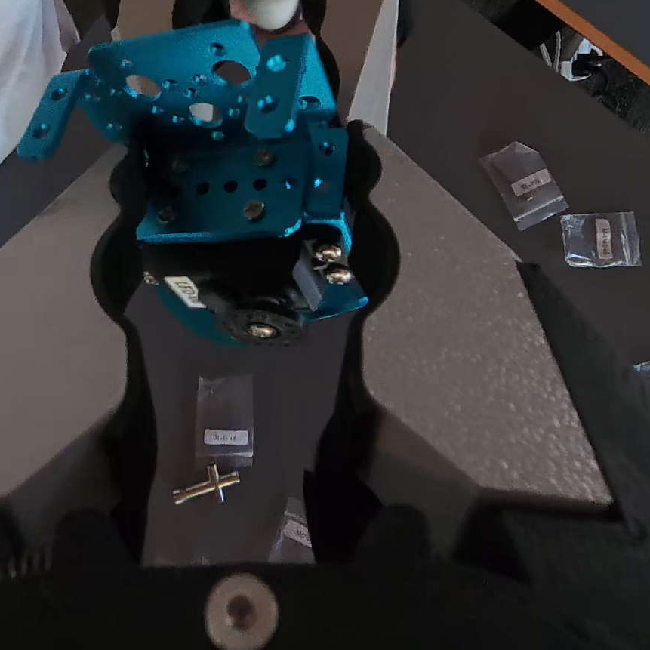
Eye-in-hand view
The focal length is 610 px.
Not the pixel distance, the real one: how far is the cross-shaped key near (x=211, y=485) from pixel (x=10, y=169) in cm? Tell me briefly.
approx 26.1 centimeters
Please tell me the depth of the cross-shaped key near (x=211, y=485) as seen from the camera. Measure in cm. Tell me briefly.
It's roughly 44.3 centimeters from the lens.
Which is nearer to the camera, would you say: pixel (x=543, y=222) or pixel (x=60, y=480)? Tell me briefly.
Looks like pixel (x=60, y=480).
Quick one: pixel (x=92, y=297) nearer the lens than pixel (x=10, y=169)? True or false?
true
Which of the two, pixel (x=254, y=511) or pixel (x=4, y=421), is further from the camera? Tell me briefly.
Looks like pixel (x=254, y=511).
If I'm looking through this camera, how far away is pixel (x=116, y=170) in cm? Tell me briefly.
The camera is 11.0 centimeters from pixel (x=116, y=170).
